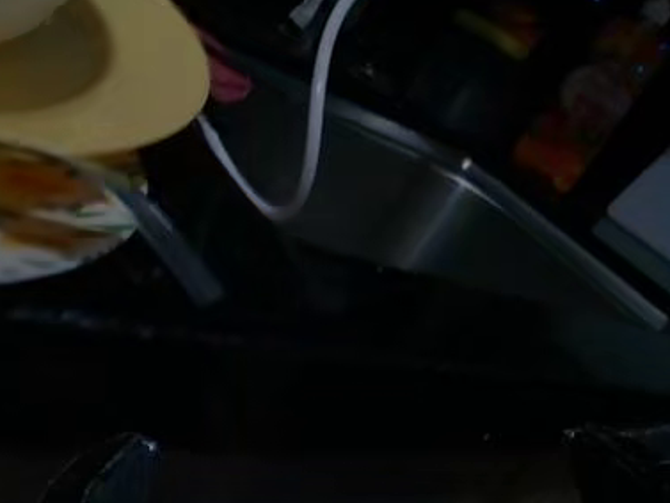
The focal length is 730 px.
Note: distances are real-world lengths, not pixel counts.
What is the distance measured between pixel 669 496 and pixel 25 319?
13.3 centimetres

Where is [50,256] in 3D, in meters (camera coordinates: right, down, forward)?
(-0.064, 0.001, 0.159)

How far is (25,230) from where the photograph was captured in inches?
6.45

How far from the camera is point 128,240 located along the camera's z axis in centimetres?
17.9

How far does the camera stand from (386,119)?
75.8cm

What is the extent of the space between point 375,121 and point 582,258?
9.79 inches

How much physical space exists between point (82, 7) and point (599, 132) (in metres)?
0.727

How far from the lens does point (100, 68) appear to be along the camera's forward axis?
233mm

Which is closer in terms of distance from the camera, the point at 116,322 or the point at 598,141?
the point at 116,322

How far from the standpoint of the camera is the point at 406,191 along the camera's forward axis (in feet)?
2.653

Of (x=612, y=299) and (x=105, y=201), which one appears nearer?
(x=105, y=201)

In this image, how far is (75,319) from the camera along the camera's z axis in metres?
0.166

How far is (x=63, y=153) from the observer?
177 mm

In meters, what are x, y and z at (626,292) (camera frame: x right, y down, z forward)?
(0.274, 0.040, 0.687)

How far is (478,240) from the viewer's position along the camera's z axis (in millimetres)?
788

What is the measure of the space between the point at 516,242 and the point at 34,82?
0.619 metres

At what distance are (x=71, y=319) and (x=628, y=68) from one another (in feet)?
2.618

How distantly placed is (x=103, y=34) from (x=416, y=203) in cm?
59.1

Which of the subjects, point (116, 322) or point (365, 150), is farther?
point (365, 150)

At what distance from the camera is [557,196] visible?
85.5 centimetres

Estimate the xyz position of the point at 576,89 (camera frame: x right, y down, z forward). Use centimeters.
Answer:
(27.6, -18.4, 85.8)
